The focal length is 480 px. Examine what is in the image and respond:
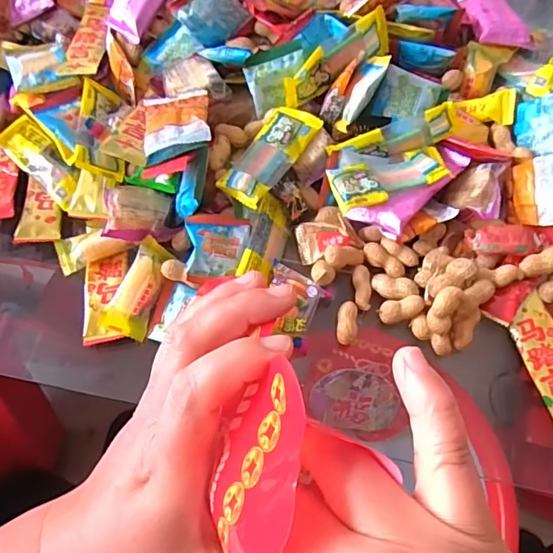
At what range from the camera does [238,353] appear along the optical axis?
0.601 feet

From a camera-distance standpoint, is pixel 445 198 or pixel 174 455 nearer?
pixel 174 455

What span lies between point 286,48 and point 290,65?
0.043ft

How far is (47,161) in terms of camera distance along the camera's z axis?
15.21 inches

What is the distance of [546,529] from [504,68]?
26.05 inches

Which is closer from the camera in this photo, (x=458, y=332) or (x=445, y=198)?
(x=458, y=332)

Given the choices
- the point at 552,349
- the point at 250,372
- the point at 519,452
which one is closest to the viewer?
the point at 250,372

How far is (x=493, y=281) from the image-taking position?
1.142ft

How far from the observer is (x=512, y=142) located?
377mm

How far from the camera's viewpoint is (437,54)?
1.262ft

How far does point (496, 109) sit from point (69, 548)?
406 millimetres

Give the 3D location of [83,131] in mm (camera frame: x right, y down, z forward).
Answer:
(-146, -110, 374)

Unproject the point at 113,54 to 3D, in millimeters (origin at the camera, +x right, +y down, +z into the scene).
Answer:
(-129, -176, 392)

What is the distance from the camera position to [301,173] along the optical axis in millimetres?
376

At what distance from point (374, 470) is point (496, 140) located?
1.043ft

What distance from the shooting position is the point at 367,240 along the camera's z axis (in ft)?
1.231

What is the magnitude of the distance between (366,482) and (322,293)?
0.652 feet

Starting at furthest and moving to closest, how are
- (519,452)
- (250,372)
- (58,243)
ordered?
(519,452) → (58,243) → (250,372)

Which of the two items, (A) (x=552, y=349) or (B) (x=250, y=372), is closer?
(B) (x=250, y=372)

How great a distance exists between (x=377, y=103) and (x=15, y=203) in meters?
0.289

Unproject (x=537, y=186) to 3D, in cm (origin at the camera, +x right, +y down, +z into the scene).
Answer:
(18.9, -6.5, 34.4)

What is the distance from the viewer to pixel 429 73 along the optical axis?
402 millimetres

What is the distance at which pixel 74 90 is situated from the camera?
1.337ft
